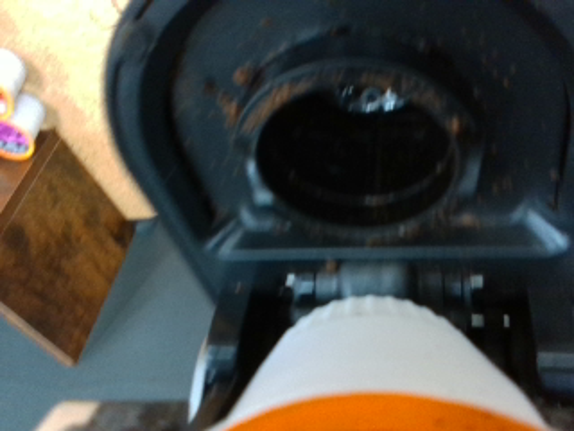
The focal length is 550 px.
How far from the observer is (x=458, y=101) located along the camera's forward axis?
114 mm

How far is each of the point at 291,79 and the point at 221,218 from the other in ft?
0.204

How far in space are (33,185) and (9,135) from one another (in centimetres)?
4.9

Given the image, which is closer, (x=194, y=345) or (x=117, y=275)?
(x=194, y=345)

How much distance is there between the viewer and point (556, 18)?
9.8 cm

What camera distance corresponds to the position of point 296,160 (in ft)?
0.502

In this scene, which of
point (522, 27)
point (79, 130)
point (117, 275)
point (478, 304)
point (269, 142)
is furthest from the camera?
point (117, 275)

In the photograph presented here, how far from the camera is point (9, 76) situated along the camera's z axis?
467 mm

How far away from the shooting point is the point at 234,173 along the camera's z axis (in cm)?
15.3

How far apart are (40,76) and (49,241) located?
0.153m

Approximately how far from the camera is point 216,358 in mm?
170

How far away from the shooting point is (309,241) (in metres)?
0.160

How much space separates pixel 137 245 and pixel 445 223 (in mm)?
535

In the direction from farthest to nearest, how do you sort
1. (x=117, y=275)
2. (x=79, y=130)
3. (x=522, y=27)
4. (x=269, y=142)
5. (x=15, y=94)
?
(x=117, y=275)
(x=79, y=130)
(x=15, y=94)
(x=269, y=142)
(x=522, y=27)

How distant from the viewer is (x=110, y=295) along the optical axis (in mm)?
594

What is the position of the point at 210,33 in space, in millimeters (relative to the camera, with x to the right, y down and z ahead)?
(-18, -39, 119)

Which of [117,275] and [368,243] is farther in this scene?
[117,275]

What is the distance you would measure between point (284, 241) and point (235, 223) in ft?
0.053

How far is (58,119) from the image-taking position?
0.535 meters

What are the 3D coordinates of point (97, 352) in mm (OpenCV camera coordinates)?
(-196, 136, 544)

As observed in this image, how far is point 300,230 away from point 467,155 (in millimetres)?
56

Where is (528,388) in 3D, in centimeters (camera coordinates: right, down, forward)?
(6.5, 4.9, 15.4)
